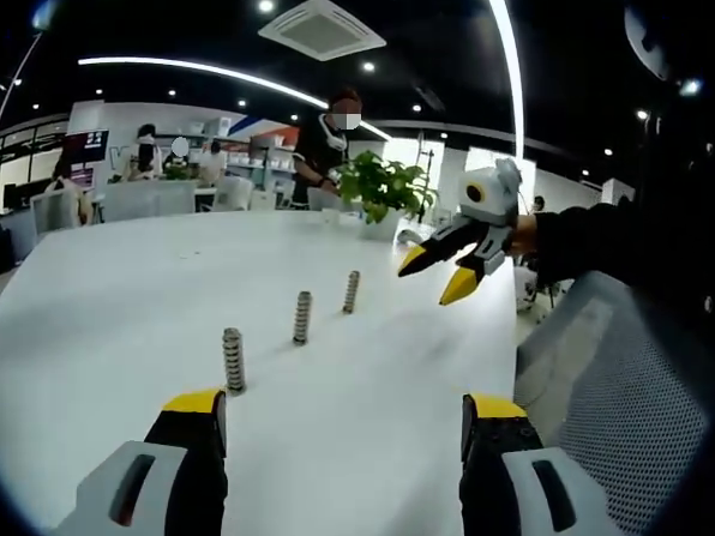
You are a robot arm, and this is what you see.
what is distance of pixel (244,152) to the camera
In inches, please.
153.2 in
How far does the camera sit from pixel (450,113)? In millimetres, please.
3670 mm
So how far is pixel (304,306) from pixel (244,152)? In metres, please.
4.652 m
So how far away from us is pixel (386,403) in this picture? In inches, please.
7.6 in
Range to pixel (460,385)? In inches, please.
9.0 in
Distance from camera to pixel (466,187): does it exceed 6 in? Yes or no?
yes
